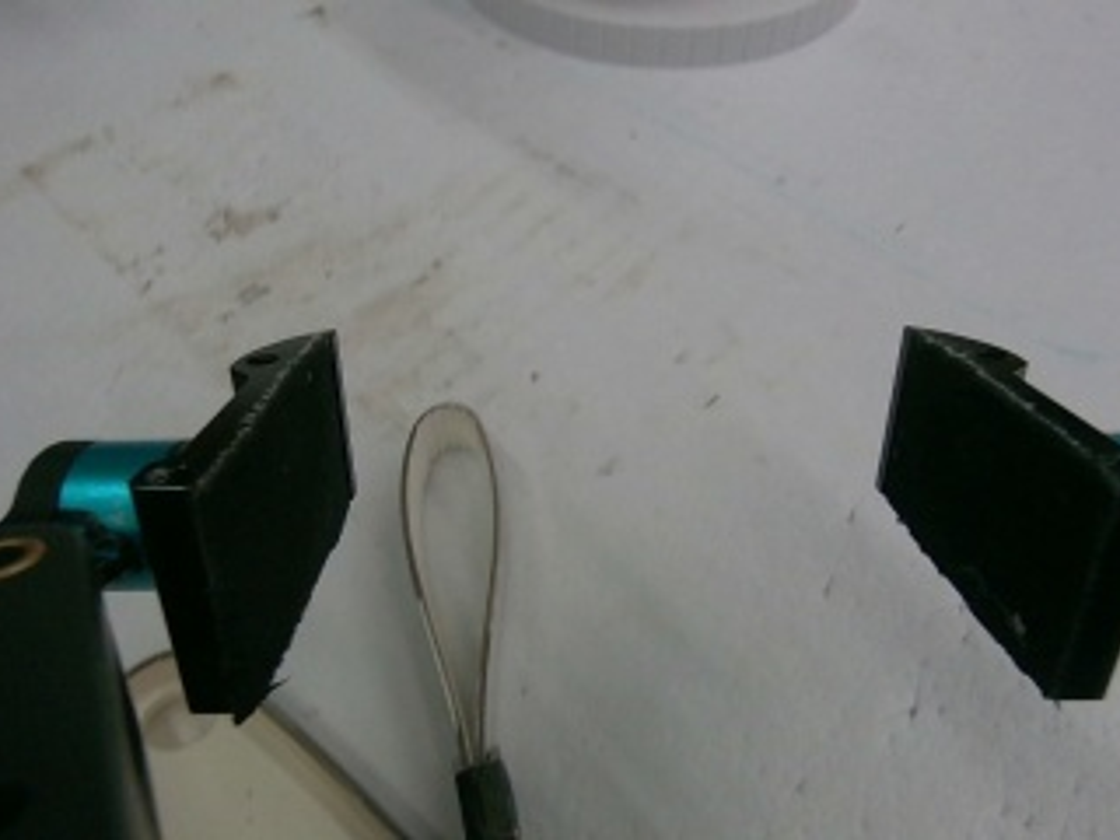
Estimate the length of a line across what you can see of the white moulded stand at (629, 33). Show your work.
Physical size: about 10.9 cm
Endpoints: (519, 33), (820, 33)
Size in the image = 820 - 519 = 301 px
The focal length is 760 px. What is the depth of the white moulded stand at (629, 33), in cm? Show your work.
Distance = focal length * physical size / size in the image = 760 * 10.9 / 301 = 27.5 cm
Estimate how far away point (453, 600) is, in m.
0.160
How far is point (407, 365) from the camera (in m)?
0.194
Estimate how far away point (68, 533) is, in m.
0.070
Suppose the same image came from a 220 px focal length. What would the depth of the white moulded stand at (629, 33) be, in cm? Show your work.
Distance = focal length * physical size / size in the image = 220 * 10.9 / 301 = 8.0 cm
